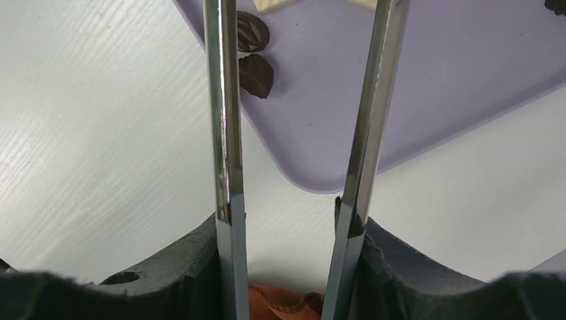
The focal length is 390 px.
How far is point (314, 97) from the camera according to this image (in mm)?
262

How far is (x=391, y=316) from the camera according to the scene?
0.06m

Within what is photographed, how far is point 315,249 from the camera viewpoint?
31.0 cm

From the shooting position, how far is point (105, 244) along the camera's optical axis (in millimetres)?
333

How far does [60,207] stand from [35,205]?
0.02m

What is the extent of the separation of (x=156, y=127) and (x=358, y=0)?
0.539 ft

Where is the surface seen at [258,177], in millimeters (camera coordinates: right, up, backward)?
(-18, -13, -292)

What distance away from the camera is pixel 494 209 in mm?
279

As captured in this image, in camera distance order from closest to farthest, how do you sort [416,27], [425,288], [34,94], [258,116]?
[425,288] < [416,27] < [258,116] < [34,94]

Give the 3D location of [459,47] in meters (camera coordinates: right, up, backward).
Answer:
(0.110, 0.070, -0.240)

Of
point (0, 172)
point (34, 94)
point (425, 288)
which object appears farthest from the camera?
point (0, 172)

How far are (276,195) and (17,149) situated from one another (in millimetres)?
204

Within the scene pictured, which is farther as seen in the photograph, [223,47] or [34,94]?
[34,94]

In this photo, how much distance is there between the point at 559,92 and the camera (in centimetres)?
24.4

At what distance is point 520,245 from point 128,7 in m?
0.33

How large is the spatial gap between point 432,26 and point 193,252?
8.34 inches

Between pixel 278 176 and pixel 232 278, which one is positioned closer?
pixel 232 278

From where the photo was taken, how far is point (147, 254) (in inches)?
13.04

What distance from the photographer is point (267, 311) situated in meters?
0.31

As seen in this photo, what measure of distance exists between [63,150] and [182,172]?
95 millimetres

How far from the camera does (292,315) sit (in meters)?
0.29

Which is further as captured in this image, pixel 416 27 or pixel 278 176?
pixel 278 176

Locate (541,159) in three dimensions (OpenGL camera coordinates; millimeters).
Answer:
(177, 1, -261)
